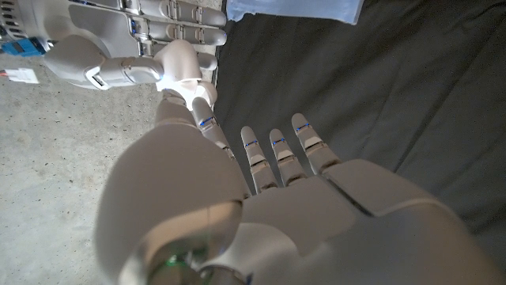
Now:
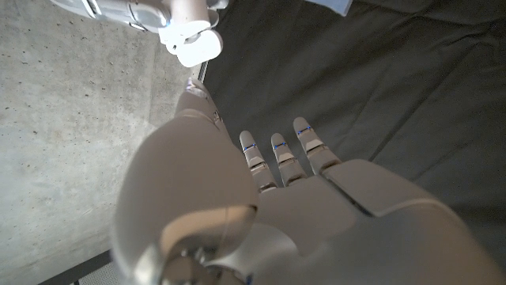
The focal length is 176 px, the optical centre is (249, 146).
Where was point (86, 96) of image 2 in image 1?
[110, 139]
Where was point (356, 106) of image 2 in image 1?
[376, 102]
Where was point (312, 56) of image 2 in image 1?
[319, 60]
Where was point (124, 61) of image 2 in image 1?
[140, 101]
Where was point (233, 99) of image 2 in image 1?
[245, 116]
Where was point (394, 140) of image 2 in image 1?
[427, 132]
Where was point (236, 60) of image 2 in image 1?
[242, 79]
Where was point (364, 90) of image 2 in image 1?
[383, 84]
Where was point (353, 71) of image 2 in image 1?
[366, 67]
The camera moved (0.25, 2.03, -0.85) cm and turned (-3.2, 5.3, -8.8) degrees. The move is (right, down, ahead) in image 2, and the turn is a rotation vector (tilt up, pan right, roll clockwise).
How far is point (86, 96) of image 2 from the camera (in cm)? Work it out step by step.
In image 1: (110, 139)
Lens distortion: small
Without the rotation = (110, 139) rotated by (3.2, -5.3, 8.8) degrees = (84, 104)
Shift in y = 104 - 96 = 8 px, too small to triangulate
Depth by eye ≈ 64.0 cm
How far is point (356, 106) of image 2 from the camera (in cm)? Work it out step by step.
In image 1: (376, 102)
Lens distortion: small
Without the rotation = (376, 102) rotated by (3.2, -5.3, 8.8) degrees = (360, 112)
Shift in y = 112 - 106 = 6 px, too small to triangulate
Depth by eye ≈ 47.4 cm
